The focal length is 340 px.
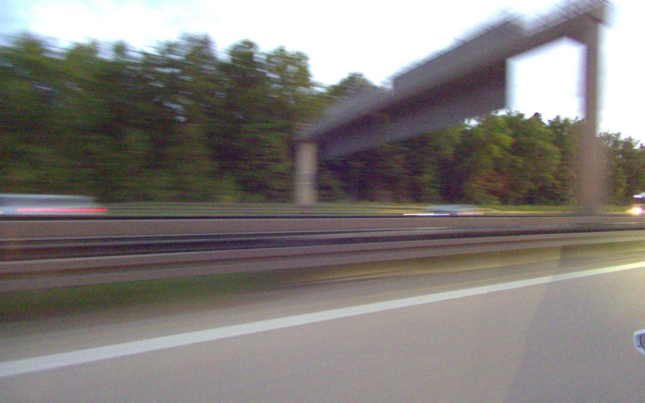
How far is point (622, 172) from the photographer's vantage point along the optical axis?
7910 cm

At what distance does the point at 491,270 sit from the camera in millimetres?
7422

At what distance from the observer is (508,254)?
8.27 metres

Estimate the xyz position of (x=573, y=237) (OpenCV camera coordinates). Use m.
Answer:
(6.81, 0.93, 9.06)

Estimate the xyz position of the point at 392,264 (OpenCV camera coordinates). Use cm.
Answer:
(141, 122, 674)

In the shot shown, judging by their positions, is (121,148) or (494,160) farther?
(494,160)

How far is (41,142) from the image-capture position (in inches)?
1308

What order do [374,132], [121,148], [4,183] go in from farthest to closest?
[121,148] → [4,183] → [374,132]

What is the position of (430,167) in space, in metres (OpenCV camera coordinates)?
(20.91, -6.22, 65.08)

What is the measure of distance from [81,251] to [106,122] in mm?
35748

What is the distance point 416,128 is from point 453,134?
34.3 meters

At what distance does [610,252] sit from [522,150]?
6206cm

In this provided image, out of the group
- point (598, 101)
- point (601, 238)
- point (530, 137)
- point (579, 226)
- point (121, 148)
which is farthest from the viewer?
point (530, 137)

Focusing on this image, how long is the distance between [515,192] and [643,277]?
208ft

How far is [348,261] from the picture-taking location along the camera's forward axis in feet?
18.4

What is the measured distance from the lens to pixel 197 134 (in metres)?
33.7

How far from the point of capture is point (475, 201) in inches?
2414

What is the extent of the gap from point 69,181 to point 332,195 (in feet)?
102

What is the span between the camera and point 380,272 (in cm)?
657

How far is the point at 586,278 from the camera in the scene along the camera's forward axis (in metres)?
6.75

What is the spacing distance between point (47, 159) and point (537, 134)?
7421cm

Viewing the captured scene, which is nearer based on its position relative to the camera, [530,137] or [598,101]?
[598,101]

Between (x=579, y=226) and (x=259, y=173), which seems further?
(x=259, y=173)
